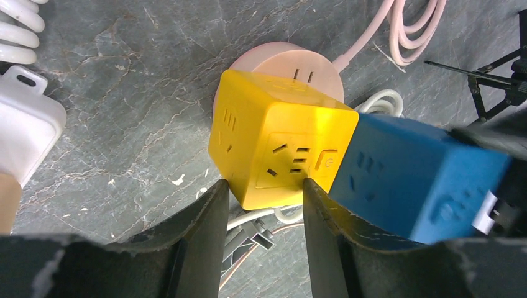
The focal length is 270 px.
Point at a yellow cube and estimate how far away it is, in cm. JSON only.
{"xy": [284, 127], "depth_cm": 12.1}
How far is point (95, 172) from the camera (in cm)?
17.5
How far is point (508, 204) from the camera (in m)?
0.171
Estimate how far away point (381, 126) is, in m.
0.132
